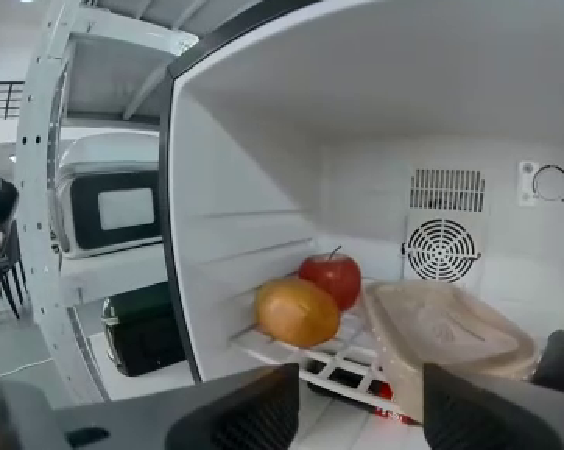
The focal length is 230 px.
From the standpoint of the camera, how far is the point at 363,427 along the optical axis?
244 mm

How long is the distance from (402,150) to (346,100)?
4.52 inches

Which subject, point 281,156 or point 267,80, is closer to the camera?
point 267,80

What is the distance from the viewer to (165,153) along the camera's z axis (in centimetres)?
19.5

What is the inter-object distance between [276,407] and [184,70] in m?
0.224

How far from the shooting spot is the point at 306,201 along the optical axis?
1.021ft

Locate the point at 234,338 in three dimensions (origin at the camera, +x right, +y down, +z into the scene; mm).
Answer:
(-54, 115, 235)

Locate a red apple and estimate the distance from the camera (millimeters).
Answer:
(331, 274), 259 millimeters

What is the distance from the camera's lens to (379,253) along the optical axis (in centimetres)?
28.5

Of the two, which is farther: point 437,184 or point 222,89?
point 437,184

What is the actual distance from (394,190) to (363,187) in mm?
42

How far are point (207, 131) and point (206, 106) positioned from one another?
2.1 centimetres

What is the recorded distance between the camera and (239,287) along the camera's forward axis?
243 millimetres

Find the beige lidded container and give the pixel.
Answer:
[451,324]

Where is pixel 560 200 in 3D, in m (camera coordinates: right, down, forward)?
(0.284, -0.039, 0.137)

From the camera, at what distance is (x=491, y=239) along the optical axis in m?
0.192

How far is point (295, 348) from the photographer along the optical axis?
0.208 metres

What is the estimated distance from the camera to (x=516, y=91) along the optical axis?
0.100m
